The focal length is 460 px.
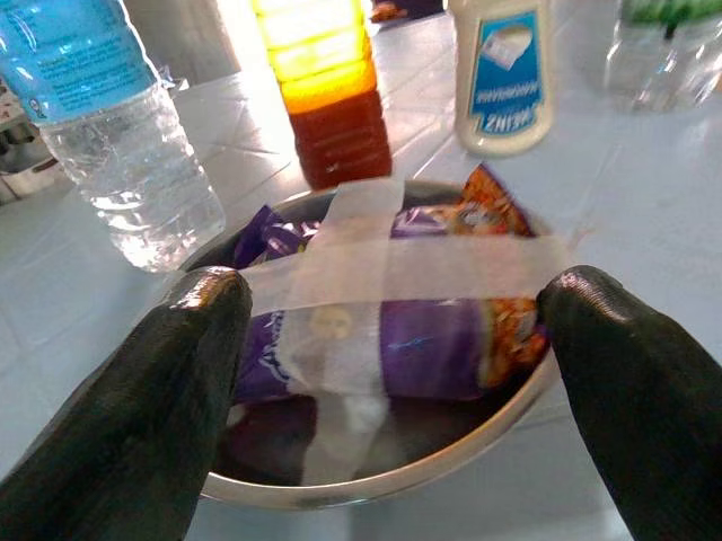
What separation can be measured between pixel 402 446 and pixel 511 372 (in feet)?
0.12

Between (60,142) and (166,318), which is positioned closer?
(166,318)

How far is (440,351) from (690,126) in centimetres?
22.3

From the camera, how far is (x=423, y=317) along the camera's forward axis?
0.427ft

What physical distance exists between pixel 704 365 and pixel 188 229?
0.23 metres

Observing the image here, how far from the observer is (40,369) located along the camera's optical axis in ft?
0.70

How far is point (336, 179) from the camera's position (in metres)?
0.27

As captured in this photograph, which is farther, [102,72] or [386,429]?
[102,72]

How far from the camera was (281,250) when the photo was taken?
0.18m

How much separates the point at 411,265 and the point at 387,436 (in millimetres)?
53

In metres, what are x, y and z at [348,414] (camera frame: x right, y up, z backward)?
(-0.004, -0.045, -0.136)

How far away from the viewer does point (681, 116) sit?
25.7cm

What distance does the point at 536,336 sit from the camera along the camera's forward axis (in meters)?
0.12

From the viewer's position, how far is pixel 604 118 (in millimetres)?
273

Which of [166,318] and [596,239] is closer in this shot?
[166,318]

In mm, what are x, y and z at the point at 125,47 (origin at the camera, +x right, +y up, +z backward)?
(-101, 92, -194)

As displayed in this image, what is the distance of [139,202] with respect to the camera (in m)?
0.23

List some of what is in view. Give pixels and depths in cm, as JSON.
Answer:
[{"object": "round metal bowl", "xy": [474, 444], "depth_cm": 9.9}]
